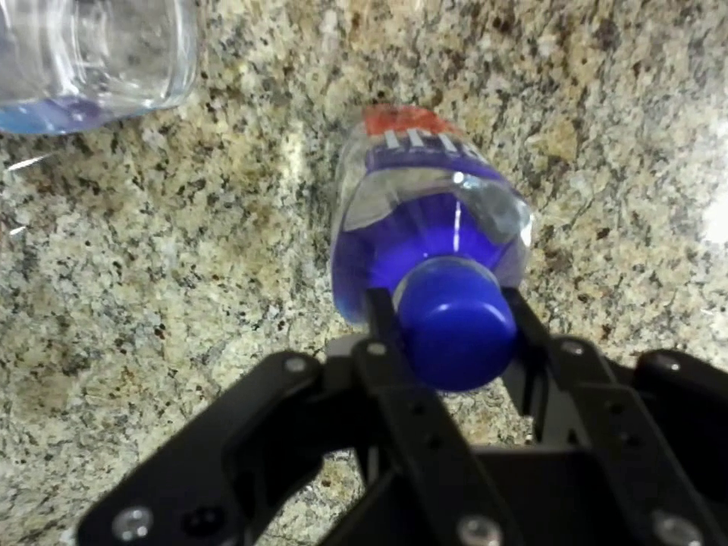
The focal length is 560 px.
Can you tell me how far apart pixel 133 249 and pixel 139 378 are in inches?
3.46

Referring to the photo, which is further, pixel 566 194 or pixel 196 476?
pixel 566 194

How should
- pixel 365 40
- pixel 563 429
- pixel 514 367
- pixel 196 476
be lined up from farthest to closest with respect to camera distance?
pixel 365 40 → pixel 514 367 → pixel 563 429 → pixel 196 476

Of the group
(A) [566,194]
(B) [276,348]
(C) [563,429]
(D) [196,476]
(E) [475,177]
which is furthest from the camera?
(B) [276,348]

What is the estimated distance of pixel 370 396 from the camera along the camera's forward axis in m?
0.104

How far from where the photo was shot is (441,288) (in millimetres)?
138

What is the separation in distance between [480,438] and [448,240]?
0.835 feet

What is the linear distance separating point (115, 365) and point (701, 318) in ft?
1.213

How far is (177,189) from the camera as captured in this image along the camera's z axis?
0.313 meters

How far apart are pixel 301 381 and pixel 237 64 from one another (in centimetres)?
22.8

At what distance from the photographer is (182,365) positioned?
352mm

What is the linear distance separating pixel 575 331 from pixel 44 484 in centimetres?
37.4

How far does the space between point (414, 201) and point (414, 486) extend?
4.13 inches

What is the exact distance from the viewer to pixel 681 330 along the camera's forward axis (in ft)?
1.166

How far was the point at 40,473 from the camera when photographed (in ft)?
1.240

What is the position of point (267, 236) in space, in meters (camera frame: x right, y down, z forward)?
(-0.057, -0.022, 0.324)

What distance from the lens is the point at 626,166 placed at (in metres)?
0.317

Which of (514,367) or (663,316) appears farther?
(663,316)

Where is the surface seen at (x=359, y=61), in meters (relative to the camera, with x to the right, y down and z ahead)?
(-0.002, -0.111, 0.293)

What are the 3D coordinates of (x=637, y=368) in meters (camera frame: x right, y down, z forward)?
(0.060, 0.021, 0.124)

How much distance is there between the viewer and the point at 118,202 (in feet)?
1.030

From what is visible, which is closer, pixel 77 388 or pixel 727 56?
pixel 727 56

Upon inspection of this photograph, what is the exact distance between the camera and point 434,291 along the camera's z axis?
0.138m
